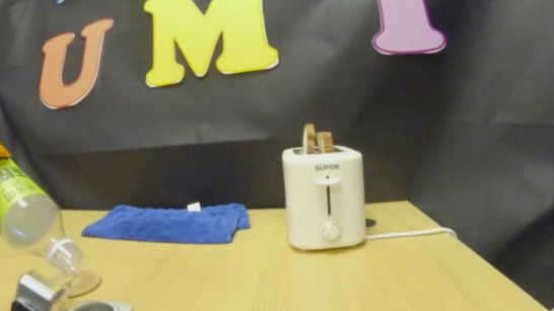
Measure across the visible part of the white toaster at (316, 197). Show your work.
Real size ≈ 12.0 cm
Edges: (285, 200), (363, 195)
Size in pixels = sqrt((363 - 285)^2 + (200 - 195)^2) = 78 px
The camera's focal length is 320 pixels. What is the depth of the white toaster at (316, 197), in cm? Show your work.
Depth = focal length * real size / size in pixels = 320 * 12.0 / 78 = 49.2 cm
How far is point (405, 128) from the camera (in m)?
0.652
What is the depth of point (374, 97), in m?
0.644
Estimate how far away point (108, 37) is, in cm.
77.7
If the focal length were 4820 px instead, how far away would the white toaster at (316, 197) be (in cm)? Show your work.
Depth = focal length * real size / size in pixels = 4820 * 12.0 / 78 = 741.5 cm
